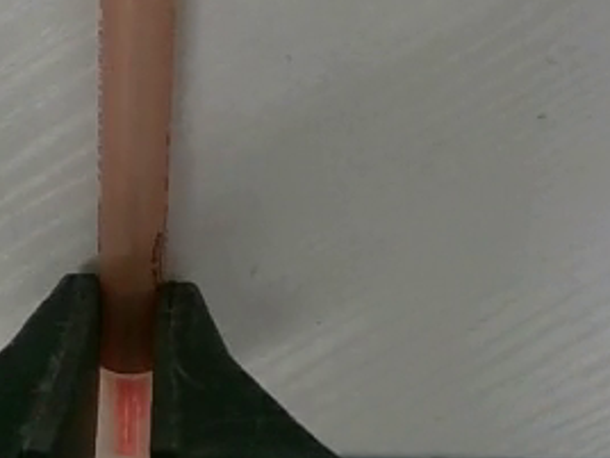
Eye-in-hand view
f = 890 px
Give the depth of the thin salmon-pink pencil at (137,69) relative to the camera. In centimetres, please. 13
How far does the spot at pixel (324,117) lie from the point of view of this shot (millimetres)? 142
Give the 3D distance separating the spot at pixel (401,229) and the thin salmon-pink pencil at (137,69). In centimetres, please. 5
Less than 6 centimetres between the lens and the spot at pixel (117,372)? no
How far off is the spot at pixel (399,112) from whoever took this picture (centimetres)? 14
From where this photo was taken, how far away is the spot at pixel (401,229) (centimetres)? 15
